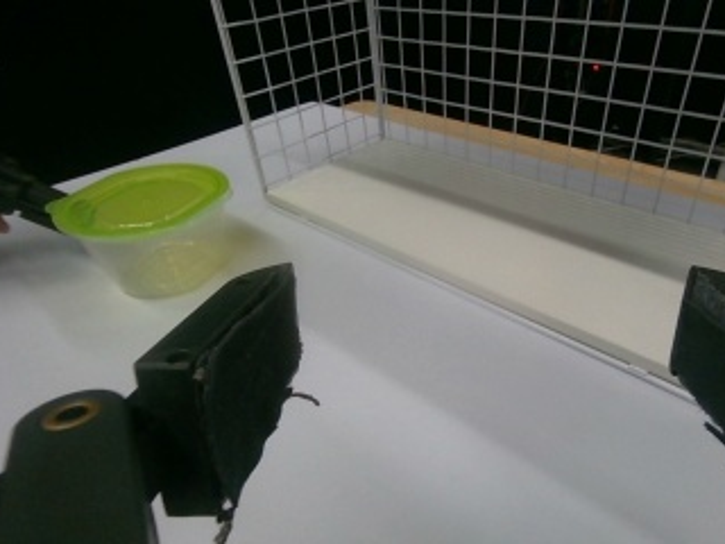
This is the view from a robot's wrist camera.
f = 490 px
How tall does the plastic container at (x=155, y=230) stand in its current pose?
63 mm.
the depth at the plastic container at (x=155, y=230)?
297 mm.
